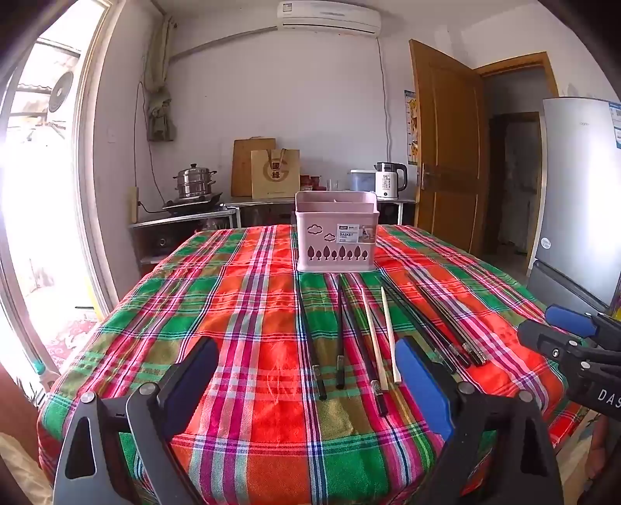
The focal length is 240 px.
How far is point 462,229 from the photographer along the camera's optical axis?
1582 millimetres

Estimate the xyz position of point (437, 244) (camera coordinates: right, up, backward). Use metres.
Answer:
(0.363, 0.076, -0.592)

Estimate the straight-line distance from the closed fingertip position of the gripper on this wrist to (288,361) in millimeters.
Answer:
117

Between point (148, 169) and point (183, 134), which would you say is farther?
point (183, 134)

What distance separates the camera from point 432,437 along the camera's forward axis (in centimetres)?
13.4

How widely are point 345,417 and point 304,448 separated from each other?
1.75 inches

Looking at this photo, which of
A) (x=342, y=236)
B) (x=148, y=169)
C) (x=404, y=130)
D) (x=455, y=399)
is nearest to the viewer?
(x=455, y=399)

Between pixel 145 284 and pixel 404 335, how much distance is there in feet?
1.468

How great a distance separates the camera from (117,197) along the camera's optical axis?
1033 mm

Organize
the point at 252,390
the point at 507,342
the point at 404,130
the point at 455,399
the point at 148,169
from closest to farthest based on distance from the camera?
the point at 455,399
the point at 252,390
the point at 507,342
the point at 148,169
the point at 404,130

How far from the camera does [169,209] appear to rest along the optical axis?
1.245 metres

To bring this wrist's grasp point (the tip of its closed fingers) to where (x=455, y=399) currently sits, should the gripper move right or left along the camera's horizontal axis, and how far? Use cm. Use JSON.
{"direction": "right", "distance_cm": 4.9}

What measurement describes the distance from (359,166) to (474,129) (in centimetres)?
103.5

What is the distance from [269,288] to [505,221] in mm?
3819

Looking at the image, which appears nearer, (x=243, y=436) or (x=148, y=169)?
(x=243, y=436)

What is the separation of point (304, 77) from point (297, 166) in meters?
0.824

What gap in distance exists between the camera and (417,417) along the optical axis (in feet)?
0.511

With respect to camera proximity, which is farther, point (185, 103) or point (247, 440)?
point (185, 103)

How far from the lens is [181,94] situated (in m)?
1.286

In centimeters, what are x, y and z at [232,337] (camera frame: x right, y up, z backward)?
(-8.7, -7.7, -26.2)

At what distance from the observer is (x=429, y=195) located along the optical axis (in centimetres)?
140.0

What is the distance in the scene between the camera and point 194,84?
127.2cm

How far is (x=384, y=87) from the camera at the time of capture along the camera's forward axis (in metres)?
1.443

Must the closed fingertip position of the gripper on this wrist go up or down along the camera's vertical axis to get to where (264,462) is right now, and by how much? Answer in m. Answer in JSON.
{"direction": "down", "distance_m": 0.098}

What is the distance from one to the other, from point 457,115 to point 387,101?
1.911 feet

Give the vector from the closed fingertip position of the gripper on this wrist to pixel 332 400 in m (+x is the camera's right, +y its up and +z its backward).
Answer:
(0.022, -0.076, -0.054)

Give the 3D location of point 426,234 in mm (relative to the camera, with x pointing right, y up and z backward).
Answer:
(387, 123, -703)
